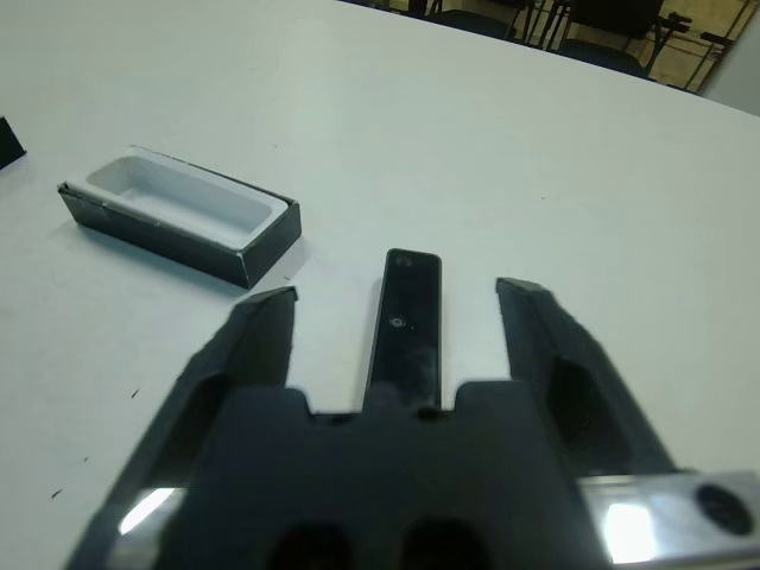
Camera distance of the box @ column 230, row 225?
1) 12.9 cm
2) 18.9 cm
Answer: 2
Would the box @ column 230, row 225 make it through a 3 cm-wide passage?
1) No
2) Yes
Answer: 1
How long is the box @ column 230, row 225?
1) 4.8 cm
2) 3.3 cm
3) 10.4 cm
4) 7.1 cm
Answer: 3
